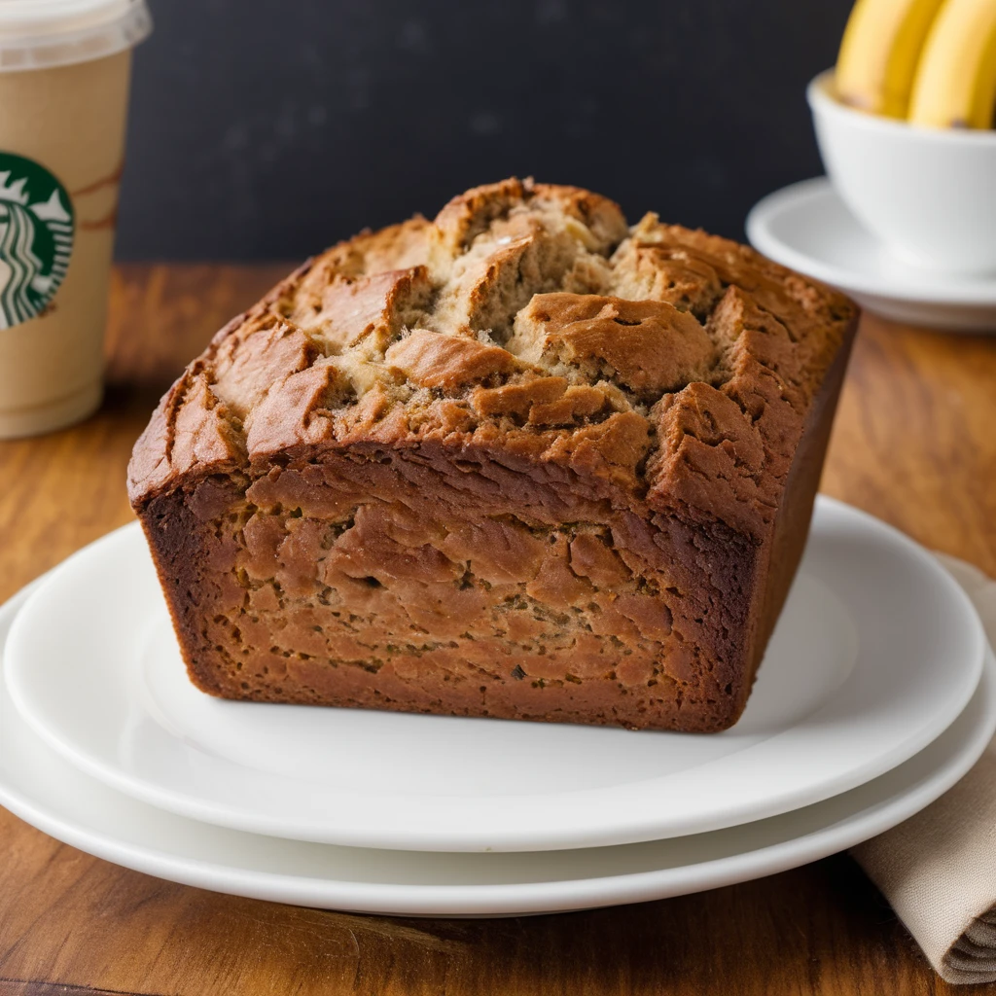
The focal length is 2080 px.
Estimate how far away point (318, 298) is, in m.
0.48
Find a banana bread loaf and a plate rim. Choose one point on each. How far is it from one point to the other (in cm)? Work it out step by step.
Banana bread loaf: pixel (497, 468), depth ~ 42.2 cm
Plate rim: pixel (520, 836), depth ~ 39.6 cm
Gap in the image plane ~ 7.1 cm
Depth gap = 42.2 - 39.6 = 2.6 cm
Straight-line distance = sqrt(gap in the image plane**2 + depth gap**2) = sqrt(7.1**2 + 2.6**2) = 7.6 cm
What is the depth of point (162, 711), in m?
0.45
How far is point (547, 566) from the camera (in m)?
0.43
